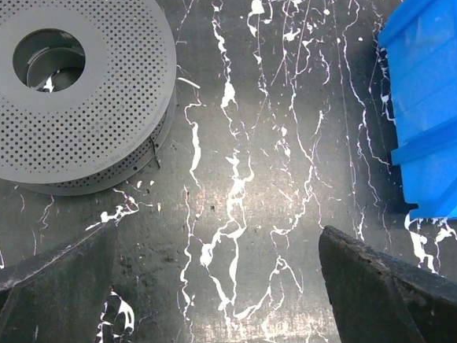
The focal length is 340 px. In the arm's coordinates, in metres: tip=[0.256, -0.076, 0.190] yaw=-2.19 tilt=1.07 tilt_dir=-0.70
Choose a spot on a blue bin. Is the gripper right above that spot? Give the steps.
Blue bin: pixel (446, 156)
Going straight down, the gripper lands at: (191, 242)
Error right in the image: about 0.210 m
Error up in the image: about 0.070 m
Image right, in the arm's axes = (cos(yaw), sin(yaw)) = (cos(-2.19), sin(-2.19)) = (-0.580, -0.814)
Image up, in the arm's axes = (-sin(yaw), cos(yaw)) = (0.814, -0.580)
Move = error right * image right + error up * image up = 0.210 * (-0.580, -0.814) + 0.070 * (0.814, -0.580) = (-0.065, -0.212) m
Target = tip + move = (0.256, -0.076) + (-0.065, -0.212) = (0.191, -0.288) m
Length of the move = sqrt((-0.065)^2 + (-0.212)^2) = 0.222 m
Lined up (within 0.02 m)? 0.222 >= 0.02, so no
